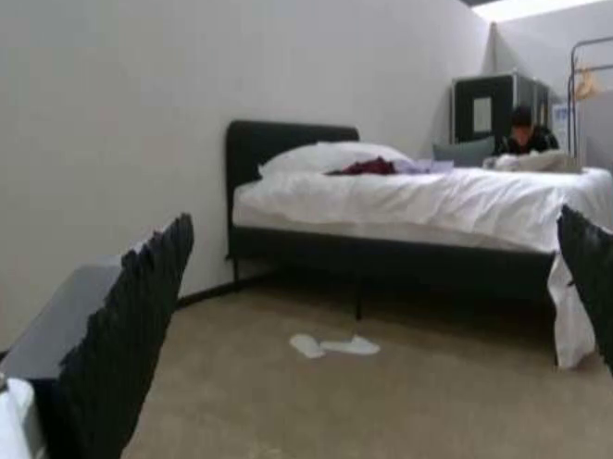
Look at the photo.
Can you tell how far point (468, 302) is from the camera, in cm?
Along the camera's viewing axis, point (468, 302) is 239.4 cm out.
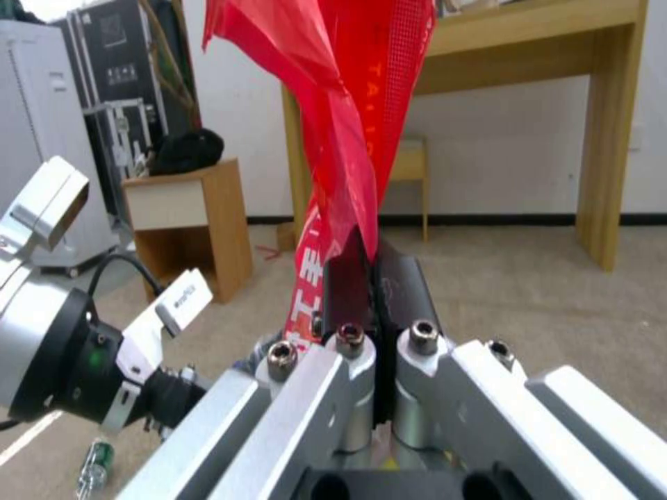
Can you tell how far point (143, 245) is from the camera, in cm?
Along the camera's viewing axis, point (143, 245) is 150.3 cm out.
